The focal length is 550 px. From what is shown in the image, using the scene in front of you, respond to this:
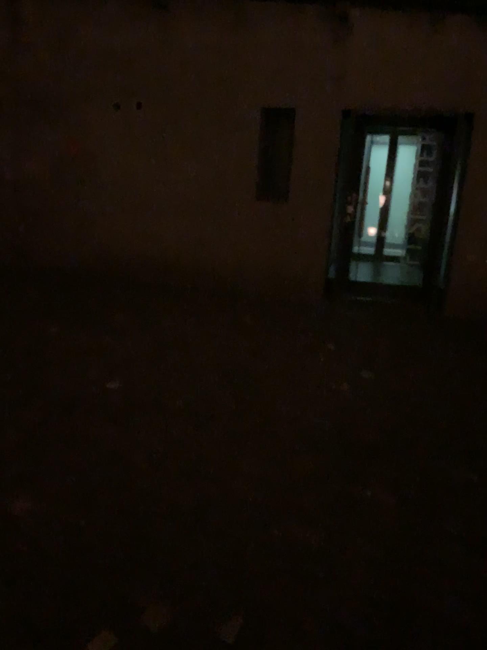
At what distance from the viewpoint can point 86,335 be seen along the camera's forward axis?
13.9 feet

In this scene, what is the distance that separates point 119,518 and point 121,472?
331mm

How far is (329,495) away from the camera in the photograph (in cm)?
242

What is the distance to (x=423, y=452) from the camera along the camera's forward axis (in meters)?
2.81

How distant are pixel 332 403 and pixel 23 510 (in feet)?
6.00

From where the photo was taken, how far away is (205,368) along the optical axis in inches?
148

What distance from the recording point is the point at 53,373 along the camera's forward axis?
11.6 ft

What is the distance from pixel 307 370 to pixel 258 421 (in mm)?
849

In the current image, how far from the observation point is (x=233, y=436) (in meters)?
2.88

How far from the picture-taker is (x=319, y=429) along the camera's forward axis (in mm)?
3002

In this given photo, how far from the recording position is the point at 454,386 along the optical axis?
3.65 meters

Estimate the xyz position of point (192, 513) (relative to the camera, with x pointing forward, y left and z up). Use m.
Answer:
(2.26, 0.21, -0.81)

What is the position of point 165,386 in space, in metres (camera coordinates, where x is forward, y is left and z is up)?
(3.45, 0.49, -0.43)

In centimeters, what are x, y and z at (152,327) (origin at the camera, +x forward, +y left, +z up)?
(448, 74, -8)

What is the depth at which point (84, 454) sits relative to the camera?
2.65 m
